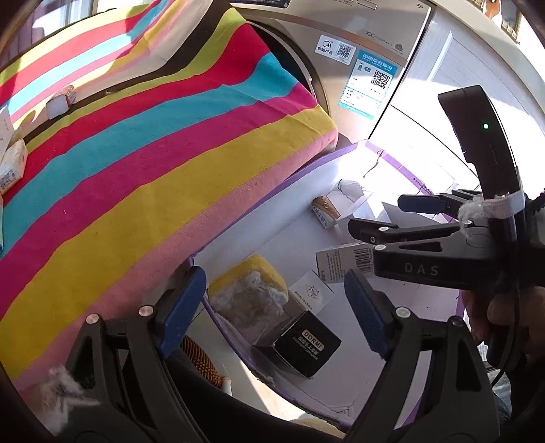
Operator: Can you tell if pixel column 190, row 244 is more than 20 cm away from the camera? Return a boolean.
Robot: false
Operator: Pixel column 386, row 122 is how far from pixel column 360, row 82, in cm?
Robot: about 9.7 cm
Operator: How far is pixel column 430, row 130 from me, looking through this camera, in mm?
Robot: about 309 mm
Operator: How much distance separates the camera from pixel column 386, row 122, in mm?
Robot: about 323 mm
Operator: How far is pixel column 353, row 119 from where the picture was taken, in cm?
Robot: about 32.0 cm
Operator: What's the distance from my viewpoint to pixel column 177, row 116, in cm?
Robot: about 17.2 cm
